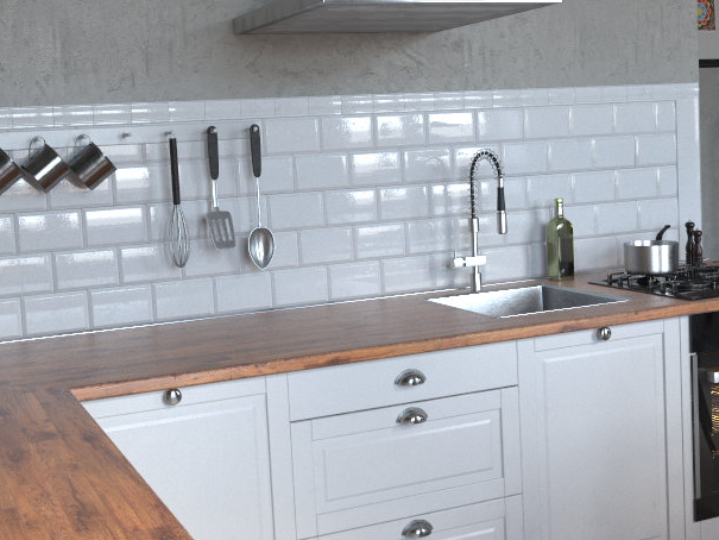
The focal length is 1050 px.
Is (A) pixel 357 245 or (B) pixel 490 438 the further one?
(A) pixel 357 245

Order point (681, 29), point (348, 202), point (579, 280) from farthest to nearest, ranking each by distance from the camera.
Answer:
1. point (681, 29)
2. point (579, 280)
3. point (348, 202)

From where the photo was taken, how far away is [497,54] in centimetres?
362

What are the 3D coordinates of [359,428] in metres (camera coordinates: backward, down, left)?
(-2.69, 0.40, 0.00)

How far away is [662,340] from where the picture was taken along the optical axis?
3.09 metres

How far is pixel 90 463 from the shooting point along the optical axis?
5.83 ft

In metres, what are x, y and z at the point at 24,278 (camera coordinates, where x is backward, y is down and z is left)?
(-2.99, 0.03, 0.96)

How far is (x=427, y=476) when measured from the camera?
9.17 feet

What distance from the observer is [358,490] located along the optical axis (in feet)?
8.90

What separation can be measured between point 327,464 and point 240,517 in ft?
0.83

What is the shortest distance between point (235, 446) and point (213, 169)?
0.94 meters

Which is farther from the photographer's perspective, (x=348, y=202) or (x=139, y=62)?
(x=348, y=202)

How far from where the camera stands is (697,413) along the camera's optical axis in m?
3.14

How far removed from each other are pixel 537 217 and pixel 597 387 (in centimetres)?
87

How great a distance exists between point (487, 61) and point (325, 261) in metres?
0.91

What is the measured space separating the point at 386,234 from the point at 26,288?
115 centimetres

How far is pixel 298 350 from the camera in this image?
8.70 ft

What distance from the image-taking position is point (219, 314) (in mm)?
3249

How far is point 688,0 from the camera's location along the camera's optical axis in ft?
12.9

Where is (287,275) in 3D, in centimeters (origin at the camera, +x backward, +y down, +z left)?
(-333, 2, 23)

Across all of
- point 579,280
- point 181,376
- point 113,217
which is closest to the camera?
point 181,376

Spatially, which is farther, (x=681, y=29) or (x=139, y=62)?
(x=681, y=29)

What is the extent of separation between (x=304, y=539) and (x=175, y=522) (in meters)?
1.23
